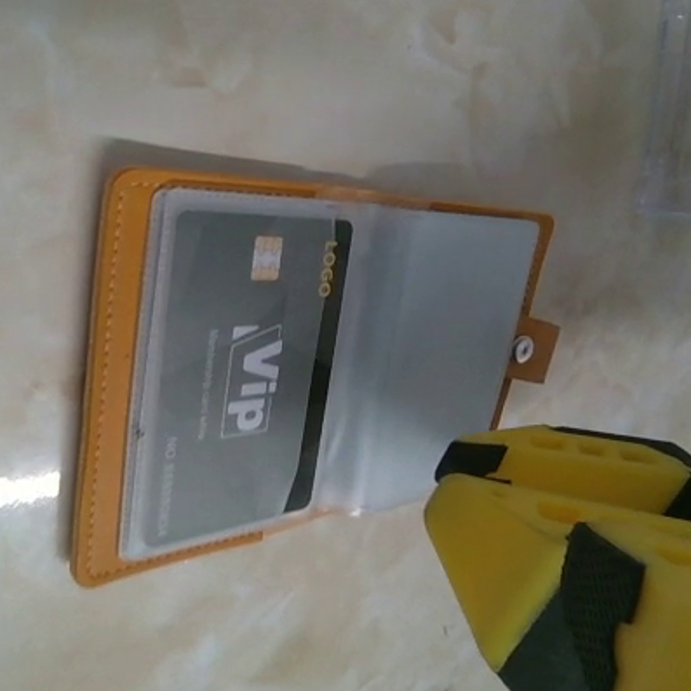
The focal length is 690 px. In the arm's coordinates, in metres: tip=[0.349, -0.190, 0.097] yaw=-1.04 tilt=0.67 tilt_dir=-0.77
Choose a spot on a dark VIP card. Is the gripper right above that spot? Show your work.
Dark VIP card: pixel (242, 383)
Going straight down, the gripper lands at: (55, 368)
Error right in the image ≈ 0.045 m
Error up in the image ≈ -0.011 m
Image right, in the arm's axes = (cos(yaw), sin(yaw)) = (cos(-1.04), sin(-1.04)) = (0.506, -0.862)
Image up, in the arm's axes = (-sin(yaw), cos(yaw)) = (0.862, 0.506)
Move = error right × image right + error up × image up = 0.045 × (0.506, -0.862) + (-0.011) × (0.862, 0.506) = (0.013, -0.044) m
Goal = tip + move = (0.349, -0.190) + (0.013, -0.044) = (0.362, -0.234) m
Distance to move = √(0.013² + (-0.044)²) = 0.046 m
Lined up (within 0.02 m)? 0.046 ≥ 0.02, so no
